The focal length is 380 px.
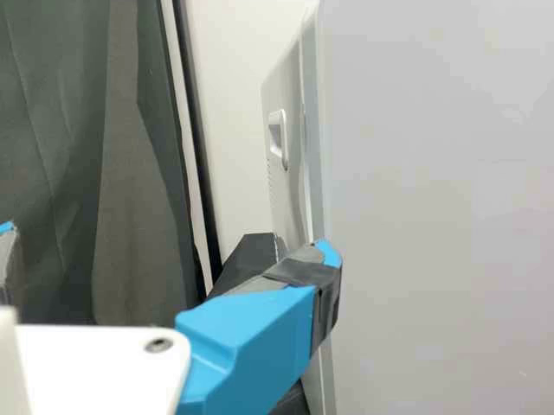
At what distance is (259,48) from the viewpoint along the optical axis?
75.2 cm

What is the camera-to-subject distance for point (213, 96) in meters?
0.78

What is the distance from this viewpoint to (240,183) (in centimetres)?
80.7

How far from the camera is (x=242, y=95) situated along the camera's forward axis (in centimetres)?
77.2

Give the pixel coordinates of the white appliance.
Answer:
(432,217)

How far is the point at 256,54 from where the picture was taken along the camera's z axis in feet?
2.47

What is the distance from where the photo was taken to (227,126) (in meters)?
0.79

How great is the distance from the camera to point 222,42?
2.498 ft
